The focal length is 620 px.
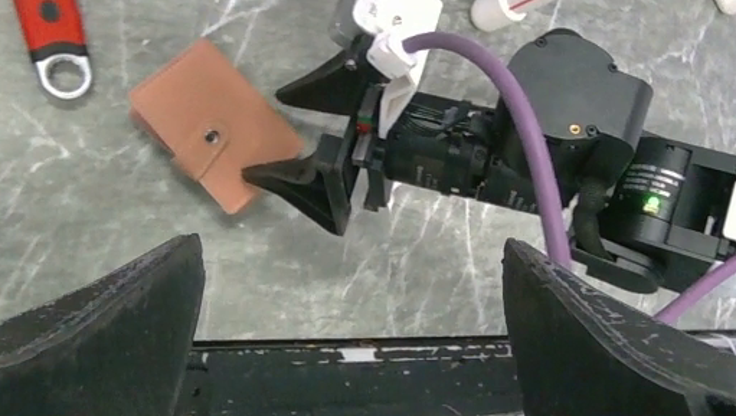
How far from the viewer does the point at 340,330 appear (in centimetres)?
48.7

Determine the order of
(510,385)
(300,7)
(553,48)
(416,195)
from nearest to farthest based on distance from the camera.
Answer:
(553,48) < (300,7) < (416,195) < (510,385)

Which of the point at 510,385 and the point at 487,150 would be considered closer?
the point at 487,150

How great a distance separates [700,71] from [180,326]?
2.561 feet

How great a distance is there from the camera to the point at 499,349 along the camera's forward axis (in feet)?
1.841

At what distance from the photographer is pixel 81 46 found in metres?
0.394

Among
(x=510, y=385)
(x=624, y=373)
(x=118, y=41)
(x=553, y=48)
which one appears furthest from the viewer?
(x=510, y=385)

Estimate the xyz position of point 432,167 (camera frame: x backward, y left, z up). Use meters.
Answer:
(-0.354, -0.037, 0.023)

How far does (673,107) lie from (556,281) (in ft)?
2.271

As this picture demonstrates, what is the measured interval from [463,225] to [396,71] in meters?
0.271

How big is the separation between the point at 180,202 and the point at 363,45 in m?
0.206

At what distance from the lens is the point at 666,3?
0.717 meters

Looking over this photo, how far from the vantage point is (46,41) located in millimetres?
382

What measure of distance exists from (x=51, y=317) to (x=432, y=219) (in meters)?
0.452

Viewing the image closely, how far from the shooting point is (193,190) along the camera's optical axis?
0.436m

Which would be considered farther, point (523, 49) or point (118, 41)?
point (118, 41)

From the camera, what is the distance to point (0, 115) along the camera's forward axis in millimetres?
381

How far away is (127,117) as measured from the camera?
1.369 ft

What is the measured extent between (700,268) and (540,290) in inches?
9.68

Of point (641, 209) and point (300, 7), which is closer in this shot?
point (641, 209)

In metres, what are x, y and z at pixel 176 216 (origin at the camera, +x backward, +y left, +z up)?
(-0.431, 0.131, -0.006)

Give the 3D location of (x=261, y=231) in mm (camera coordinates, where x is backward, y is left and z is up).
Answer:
(-459, 78, -16)

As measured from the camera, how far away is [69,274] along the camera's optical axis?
39.7 cm
